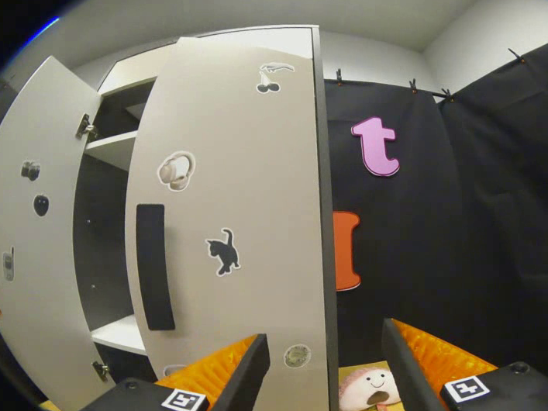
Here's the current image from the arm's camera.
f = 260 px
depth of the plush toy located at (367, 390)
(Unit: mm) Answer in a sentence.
The depth of the plush toy located at (367, 390) is 525 millimeters.
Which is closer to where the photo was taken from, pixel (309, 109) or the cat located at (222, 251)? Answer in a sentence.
Of the two, pixel (309, 109) and the cat located at (222, 251), the one nearest the camera is the cat located at (222, 251).
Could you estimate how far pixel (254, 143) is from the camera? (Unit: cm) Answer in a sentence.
Seen from the camera, pixel (254, 143) lies at a depth of 36.1 centimeters.
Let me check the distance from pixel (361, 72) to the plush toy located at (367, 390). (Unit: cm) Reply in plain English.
Straight-line distance, pixel (361, 72) to the plush toy located at (367, 390): 183.9 centimeters.
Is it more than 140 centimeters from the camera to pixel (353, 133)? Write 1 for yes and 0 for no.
0
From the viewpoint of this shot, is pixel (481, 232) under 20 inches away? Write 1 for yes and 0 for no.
0
